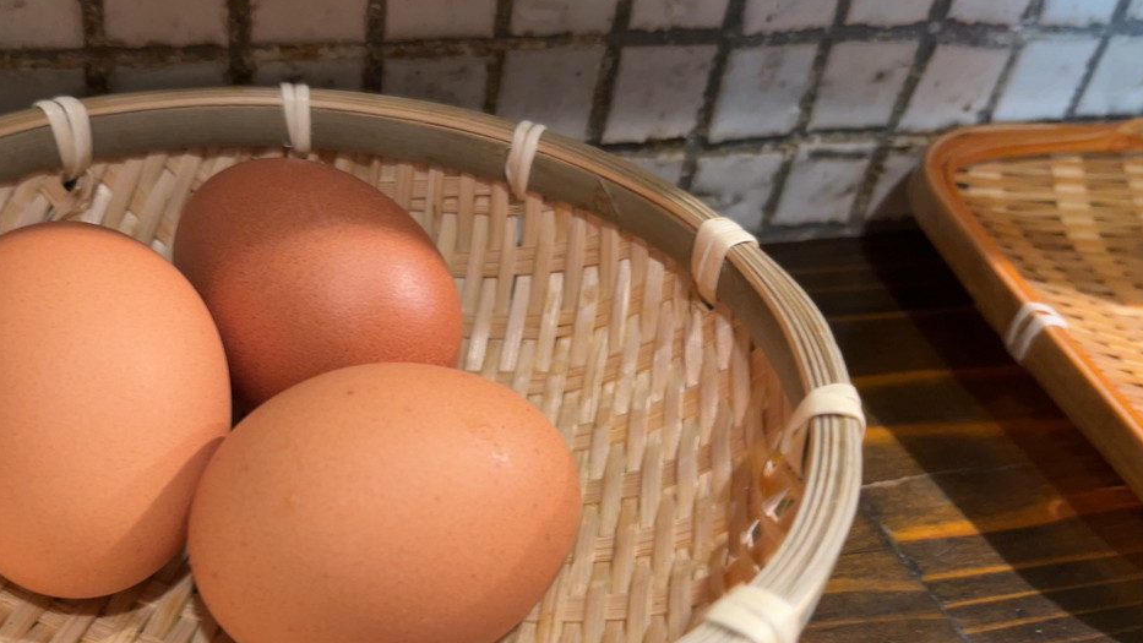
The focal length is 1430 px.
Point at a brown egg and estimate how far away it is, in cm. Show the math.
Pixel: (382, 521)
Edge pixels: (195, 575), (573, 468)
Span in the image = sqrt((573 - 195)^2 + (575 - 468)^2) = 393 px
Real span ≈ 6.0 cm
Depth = focal length * real span / span in the image = 1430 * 6.0 / 393 = 21.8 cm
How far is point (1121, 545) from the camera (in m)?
0.298
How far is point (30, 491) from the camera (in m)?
0.222
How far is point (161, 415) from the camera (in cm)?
23.1
